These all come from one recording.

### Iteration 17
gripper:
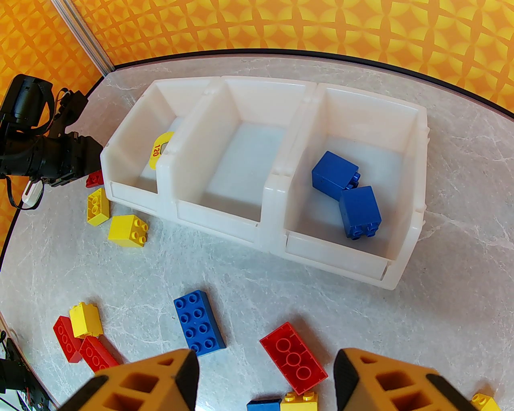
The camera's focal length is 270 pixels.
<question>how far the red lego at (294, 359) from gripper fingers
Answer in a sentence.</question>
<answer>The straight-line distance between the gripper tips and the red lego at (294, 359) is 0.148 m.</answer>
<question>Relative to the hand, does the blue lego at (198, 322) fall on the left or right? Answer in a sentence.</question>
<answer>Compared with the jaws, the blue lego at (198, 322) is off to the left.</answer>

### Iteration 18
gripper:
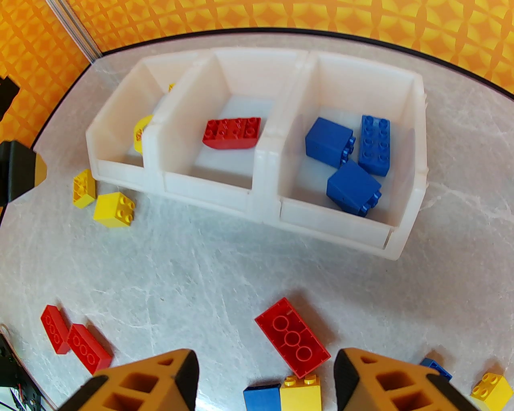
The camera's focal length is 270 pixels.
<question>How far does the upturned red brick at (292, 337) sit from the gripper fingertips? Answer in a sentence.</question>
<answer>The upturned red brick at (292, 337) sits 0.125 m from the gripper's fingertips.</answer>
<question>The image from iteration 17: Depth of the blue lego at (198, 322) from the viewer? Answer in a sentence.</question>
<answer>The camera sees the blue lego at (198, 322) at a depth of 0.246 m.</answer>

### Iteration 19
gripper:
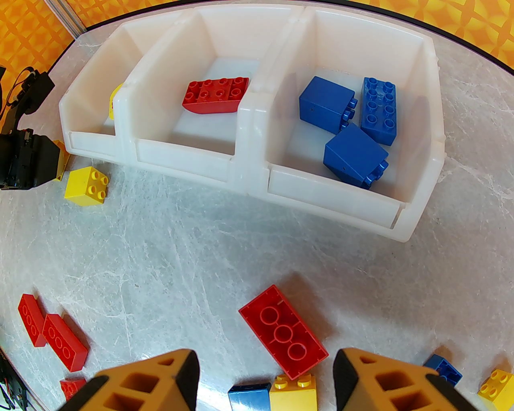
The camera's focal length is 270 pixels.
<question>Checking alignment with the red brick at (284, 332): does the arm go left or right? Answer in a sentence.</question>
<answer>Compared with the jaws, the red brick at (284, 332) is off to the right.</answer>

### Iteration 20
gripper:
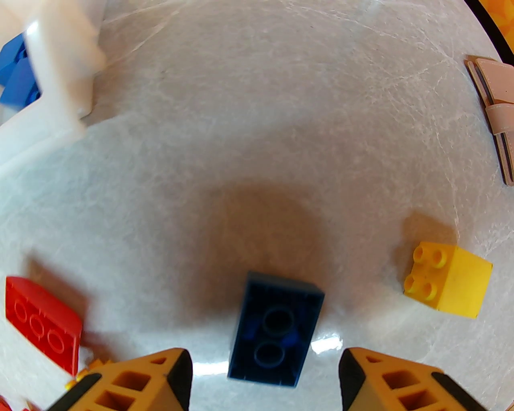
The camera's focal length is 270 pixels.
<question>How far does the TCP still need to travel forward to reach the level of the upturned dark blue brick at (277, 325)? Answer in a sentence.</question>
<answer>The remaining forward travel before the fingers are even with the upturned dark blue brick at (277, 325) is 0.015 m.</answer>
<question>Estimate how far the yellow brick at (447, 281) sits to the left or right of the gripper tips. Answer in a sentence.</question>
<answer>The left-right offset of the yellow brick at (447, 281) with respect to the end effector is 0.085 m to the right.</answer>

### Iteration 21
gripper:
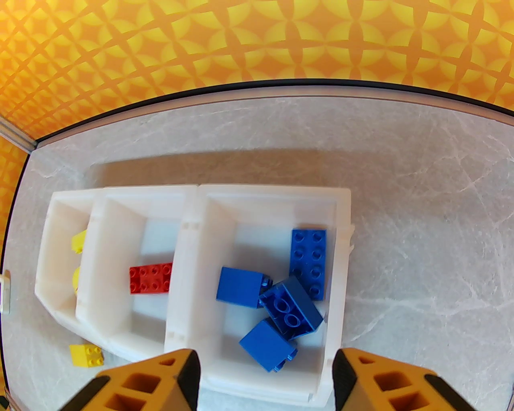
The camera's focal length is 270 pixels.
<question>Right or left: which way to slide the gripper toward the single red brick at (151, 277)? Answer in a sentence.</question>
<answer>The single red brick at (151, 277) lies to the gripper's left.</answer>
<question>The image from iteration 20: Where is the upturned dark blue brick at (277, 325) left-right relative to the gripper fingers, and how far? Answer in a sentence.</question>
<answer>To line the gripper up with the upturned dark blue brick at (277, 325), it needs to move 0.005 m to the right.</answer>
